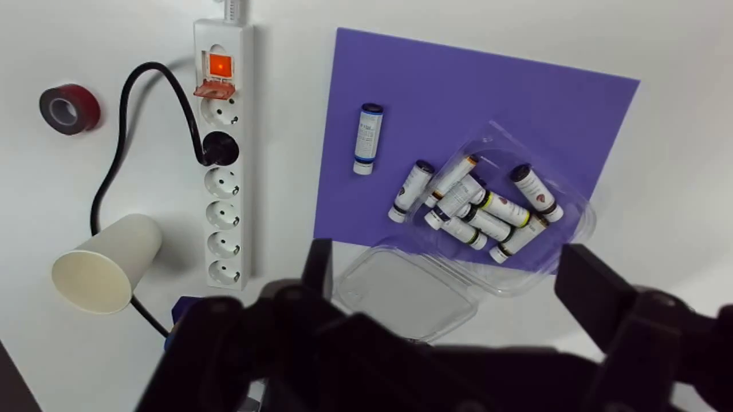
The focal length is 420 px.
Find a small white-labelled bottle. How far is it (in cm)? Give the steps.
Location: (369, 138)
Edge pixels: (362, 175), (373, 103)
Apparent size = √((373 − 362)² + (175 − 103)²) = 73 px
Real size ≈ 8.2 cm
Distance = focal length × real size ÷ apparent size = 420 × 8.2 ÷ 73 = 47.2 cm
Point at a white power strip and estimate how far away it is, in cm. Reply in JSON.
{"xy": [229, 194], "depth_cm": 49.0}
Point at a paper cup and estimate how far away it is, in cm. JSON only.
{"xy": [123, 252], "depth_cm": 47.4}
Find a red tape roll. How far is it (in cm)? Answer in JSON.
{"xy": [69, 108], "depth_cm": 46.8}
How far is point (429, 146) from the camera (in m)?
0.48
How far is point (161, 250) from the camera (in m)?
0.57
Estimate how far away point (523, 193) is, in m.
0.49
